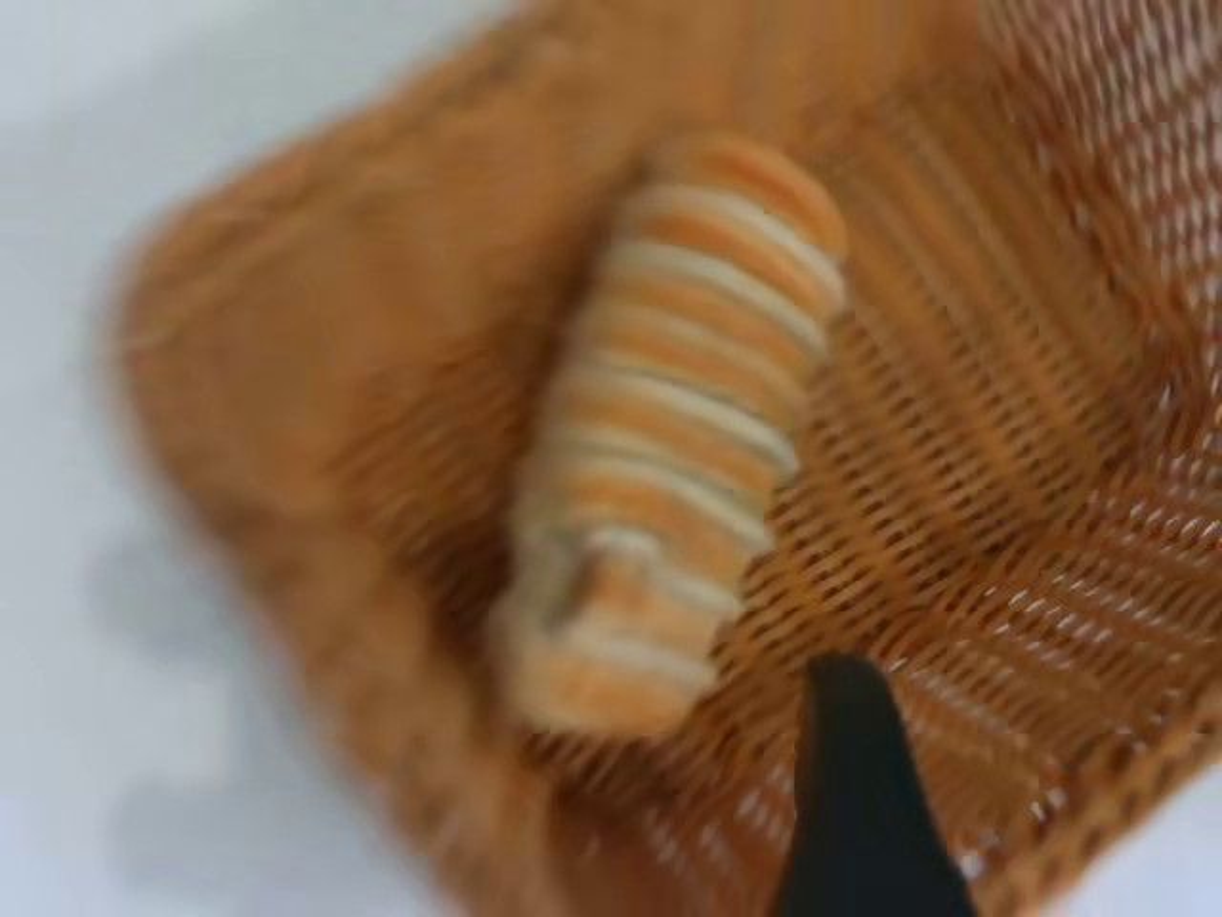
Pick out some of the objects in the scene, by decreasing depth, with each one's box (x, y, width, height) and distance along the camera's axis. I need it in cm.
- brown wicker basket: [122, 0, 1100, 917]; 34.4 cm
- striped bread roll: [493, 136, 355, 600]; 26.3 cm

